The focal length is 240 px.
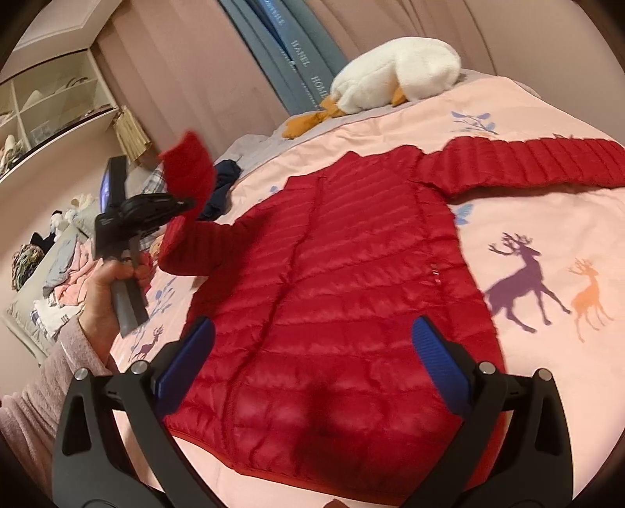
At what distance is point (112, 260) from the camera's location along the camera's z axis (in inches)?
7.33

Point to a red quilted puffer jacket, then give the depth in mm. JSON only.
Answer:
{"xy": [332, 273], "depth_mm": 259}

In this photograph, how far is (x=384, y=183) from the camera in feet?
1.145

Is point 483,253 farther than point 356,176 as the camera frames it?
No

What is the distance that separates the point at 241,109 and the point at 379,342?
5.020 ft

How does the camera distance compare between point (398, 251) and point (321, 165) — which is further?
point (321, 165)

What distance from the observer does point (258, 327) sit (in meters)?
0.240

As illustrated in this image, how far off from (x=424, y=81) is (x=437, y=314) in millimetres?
679

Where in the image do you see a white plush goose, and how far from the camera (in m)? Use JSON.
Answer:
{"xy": [395, 74], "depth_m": 0.564}

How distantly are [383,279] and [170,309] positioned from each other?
46.7cm

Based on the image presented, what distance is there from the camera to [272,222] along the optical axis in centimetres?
44.9

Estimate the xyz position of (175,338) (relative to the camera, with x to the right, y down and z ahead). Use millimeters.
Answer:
(-247, 160, 360)

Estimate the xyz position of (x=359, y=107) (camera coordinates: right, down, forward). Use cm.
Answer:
(15.9, -48.5, 71.2)

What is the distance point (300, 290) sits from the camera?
0.262 meters

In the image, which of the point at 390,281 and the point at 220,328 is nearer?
the point at 390,281

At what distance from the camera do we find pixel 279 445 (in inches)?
5.00

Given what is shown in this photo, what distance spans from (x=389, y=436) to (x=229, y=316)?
23.9 cm

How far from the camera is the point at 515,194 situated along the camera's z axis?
218 mm

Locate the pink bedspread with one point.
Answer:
(547, 344)

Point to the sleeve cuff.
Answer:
(189,164)

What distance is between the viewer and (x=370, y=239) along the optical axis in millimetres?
269
